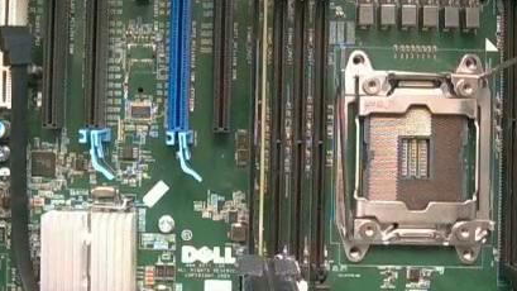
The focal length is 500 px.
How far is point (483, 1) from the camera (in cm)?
24.8
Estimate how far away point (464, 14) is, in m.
0.243
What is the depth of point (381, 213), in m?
0.240
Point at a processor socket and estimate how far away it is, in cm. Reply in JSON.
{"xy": [415, 146], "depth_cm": 24.4}
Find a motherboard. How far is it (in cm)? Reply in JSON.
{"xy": [263, 42], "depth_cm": 23.8}
